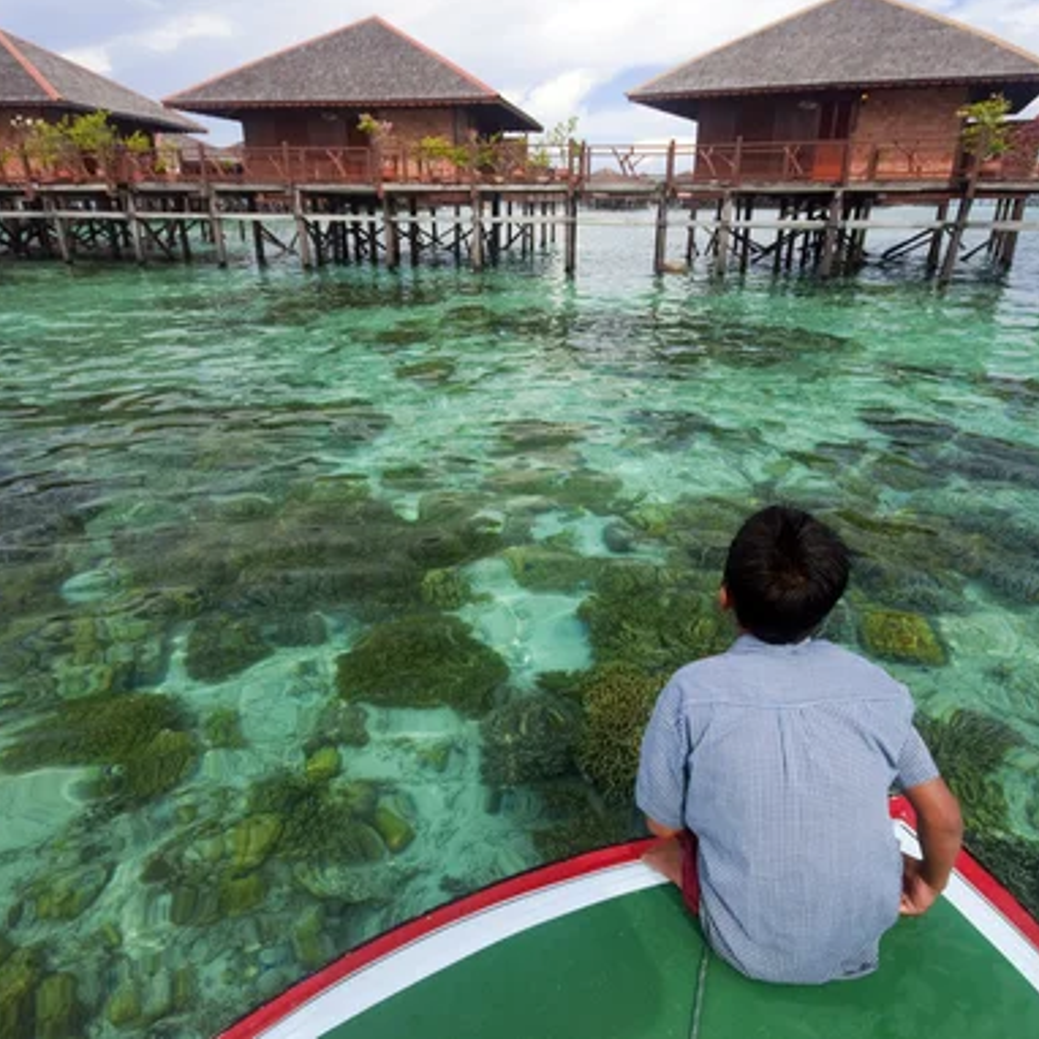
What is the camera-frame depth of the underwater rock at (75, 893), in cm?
332.0
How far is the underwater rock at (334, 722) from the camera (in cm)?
438.3
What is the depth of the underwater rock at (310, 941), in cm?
313.2
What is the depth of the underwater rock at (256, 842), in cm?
358.4
